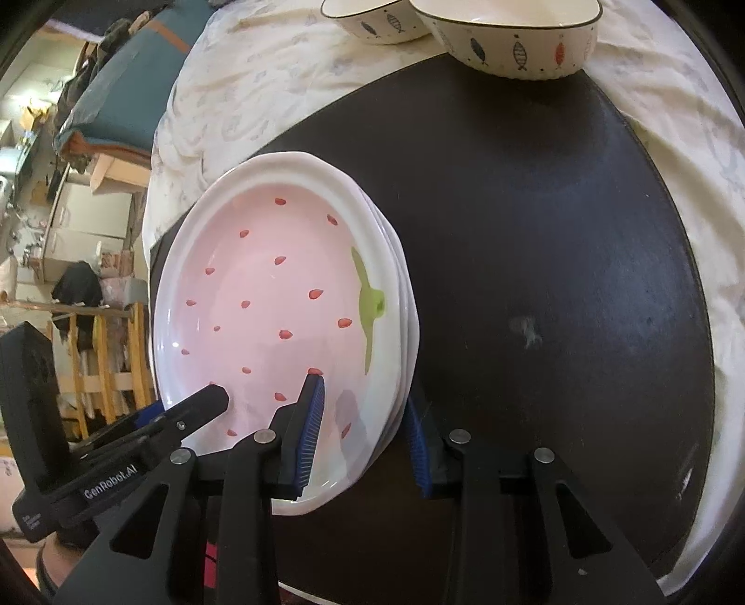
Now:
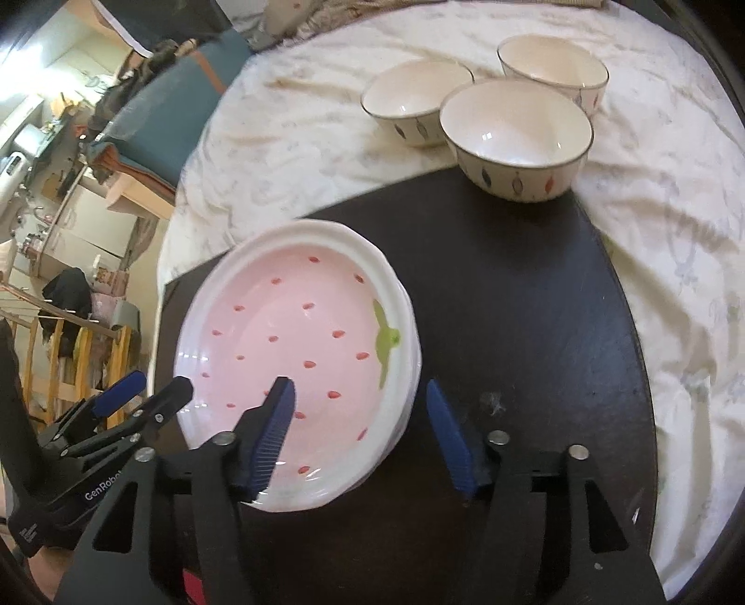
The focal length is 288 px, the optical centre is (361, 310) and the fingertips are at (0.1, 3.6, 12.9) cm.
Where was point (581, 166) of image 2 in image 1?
[593, 47]
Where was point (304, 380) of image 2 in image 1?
[281, 354]
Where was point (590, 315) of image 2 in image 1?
[633, 220]
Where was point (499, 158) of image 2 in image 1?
[491, 22]
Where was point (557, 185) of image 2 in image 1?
[568, 57]
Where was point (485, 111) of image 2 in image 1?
out of view
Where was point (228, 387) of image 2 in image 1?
[208, 363]
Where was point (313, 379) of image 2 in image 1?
[290, 352]
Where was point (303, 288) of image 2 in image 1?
[272, 238]
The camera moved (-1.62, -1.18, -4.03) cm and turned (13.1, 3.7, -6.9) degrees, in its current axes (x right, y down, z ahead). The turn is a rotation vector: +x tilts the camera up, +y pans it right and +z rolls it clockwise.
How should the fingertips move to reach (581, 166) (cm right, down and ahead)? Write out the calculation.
In image 1: (593, 47)
Lens distortion: too large to triangulate
Estimated depth ≈ 12.5 cm
Right of the camera ≈ 14.1 cm
Down from the camera ≈ -9.2 cm
From the fingertips = (right, down, depth) − fingertips = (14.1, -9.2, 12.5) − (0.1, 3.6, 12.9) = (14.0, -12.8, -0.4) cm
Between the fingers? no
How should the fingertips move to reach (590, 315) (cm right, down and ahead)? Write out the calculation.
In image 1: (633, 220)
Lens distortion: too large to triangulate
Estimated depth ≈ 13.8 cm
Right of the camera ≈ 14.4 cm
Down from the camera ≈ 0.4 cm
From the fingertips = (right, down, depth) − fingertips = (14.4, 0.4, 13.8) − (0.1, 3.6, 12.9) = (14.3, -3.2, 0.9) cm
Between the fingers? no
